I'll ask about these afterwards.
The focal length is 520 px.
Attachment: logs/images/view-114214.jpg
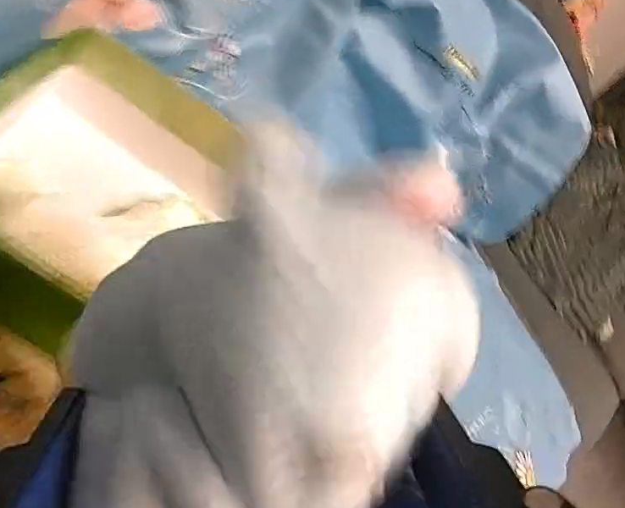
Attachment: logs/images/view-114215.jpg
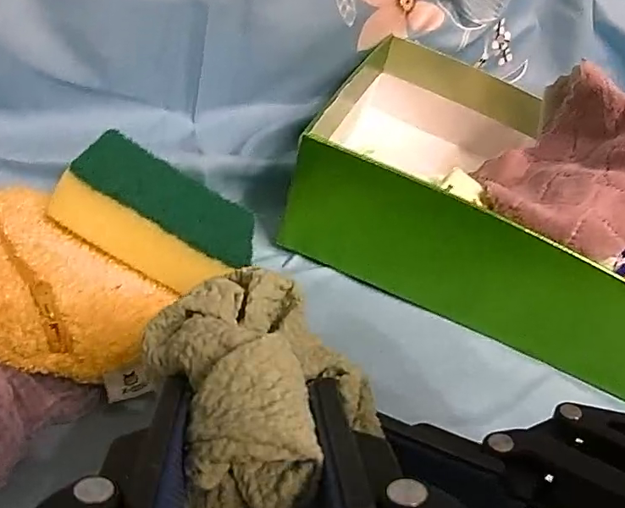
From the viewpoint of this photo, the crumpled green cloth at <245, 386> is 10.3 cm away.
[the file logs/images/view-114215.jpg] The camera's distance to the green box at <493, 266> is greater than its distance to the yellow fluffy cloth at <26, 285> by 7.6 cm.
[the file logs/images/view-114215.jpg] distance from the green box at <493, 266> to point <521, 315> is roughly 3.5 cm
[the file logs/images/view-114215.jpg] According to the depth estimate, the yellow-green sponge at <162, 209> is 21.9 cm from the camera.
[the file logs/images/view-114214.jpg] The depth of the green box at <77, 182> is 32.1 cm.
